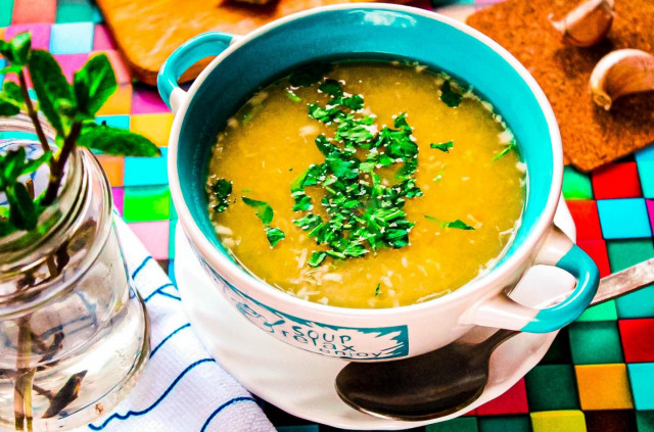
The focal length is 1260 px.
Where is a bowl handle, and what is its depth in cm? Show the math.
Location: (551, 315)
Opposite edges: (478, 325), (592, 259)
Size in the image = √((592 − 478)² + (325 − 259)²) = 132 px
Physical size ≈ 4.2 cm
Distance from the camera = focal length × physical size ÷ size in the image = 1260 × 4.2 ÷ 132 = 40.1 cm
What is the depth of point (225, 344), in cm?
45.2
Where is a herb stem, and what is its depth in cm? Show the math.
Location: (60, 164)
Opposite edges: (44, 205), (78, 122)
Size in the image = √((78 − 44)² + (205 − 122)²) = 90 px
Physical size ≈ 2.6 cm
Distance from the camera = focal length × physical size ÷ size in the image = 1260 × 2.6 ÷ 90 = 36.4 cm
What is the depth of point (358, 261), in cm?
43.3
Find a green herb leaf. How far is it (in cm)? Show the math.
Location: (117, 141)
Opposite edges: (80, 134), (160, 151)
Size in the image = √((160 − 80)² + (151 − 134)²) = 82 px
Physical size ≈ 2.4 cm
Distance from the camera = focal length × physical size ÷ size in the image = 1260 × 2.4 ÷ 82 = 36.9 cm
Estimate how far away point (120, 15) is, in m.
0.58
